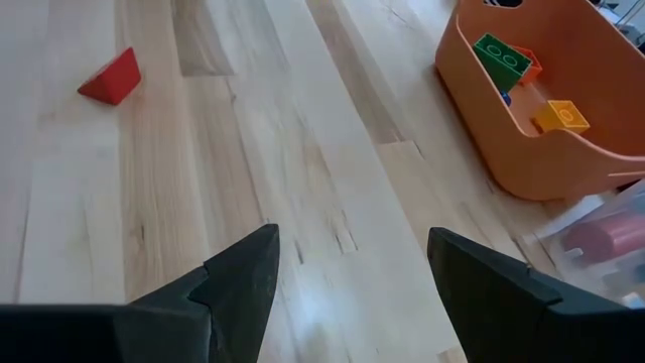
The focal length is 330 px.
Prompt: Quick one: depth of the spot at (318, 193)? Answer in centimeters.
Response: 22.4 centimeters

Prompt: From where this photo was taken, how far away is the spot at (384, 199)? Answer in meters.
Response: 0.234 meters

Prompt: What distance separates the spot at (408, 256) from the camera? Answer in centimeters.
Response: 21.4 centimeters

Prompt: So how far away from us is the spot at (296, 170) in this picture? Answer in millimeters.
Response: 229 millimeters

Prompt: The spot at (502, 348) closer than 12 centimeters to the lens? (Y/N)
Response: Y

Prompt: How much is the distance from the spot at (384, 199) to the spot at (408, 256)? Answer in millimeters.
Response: 43 millimeters

